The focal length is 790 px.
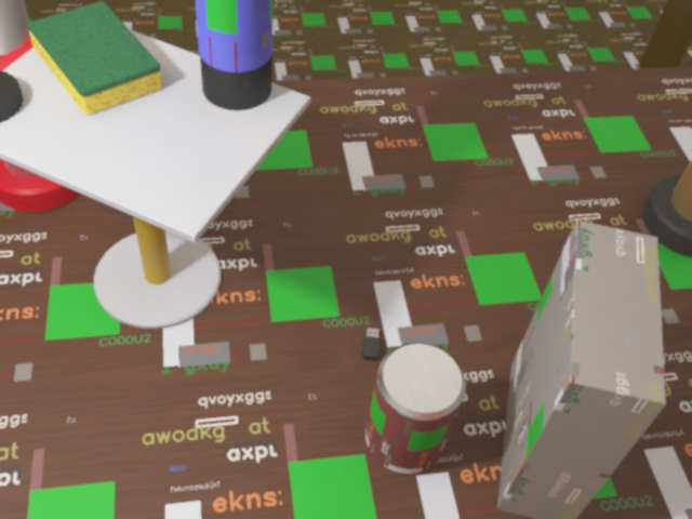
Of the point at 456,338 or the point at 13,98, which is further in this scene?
the point at 456,338

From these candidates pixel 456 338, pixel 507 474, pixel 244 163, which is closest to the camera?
pixel 244 163

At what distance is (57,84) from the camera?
67.6 centimetres

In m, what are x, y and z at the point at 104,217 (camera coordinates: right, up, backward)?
(-0.270, 0.047, -0.887)

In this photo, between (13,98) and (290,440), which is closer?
(13,98)

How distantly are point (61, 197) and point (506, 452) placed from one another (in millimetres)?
546

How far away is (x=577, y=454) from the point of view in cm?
60.6

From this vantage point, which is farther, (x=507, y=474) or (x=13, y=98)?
(x=507, y=474)

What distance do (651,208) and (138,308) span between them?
0.59 meters

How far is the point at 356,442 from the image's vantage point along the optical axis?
0.74 m

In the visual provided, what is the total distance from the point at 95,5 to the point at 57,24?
0.04 meters

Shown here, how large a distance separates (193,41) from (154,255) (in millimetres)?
1970

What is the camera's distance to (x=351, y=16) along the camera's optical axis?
276.1 cm

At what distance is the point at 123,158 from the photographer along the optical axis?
0.63 meters

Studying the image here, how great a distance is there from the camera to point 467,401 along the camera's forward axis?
0.77 m

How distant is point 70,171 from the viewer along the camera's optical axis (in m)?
0.61

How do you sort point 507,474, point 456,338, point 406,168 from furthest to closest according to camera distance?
point 406,168, point 456,338, point 507,474

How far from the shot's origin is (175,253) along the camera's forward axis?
853 millimetres

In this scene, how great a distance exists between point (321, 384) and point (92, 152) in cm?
30.8

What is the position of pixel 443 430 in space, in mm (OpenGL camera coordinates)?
(82, -144, -668)

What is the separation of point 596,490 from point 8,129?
55.5 cm

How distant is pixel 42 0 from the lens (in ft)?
8.79

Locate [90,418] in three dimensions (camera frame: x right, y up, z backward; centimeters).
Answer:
(-23.5, -14.7, -73.1)
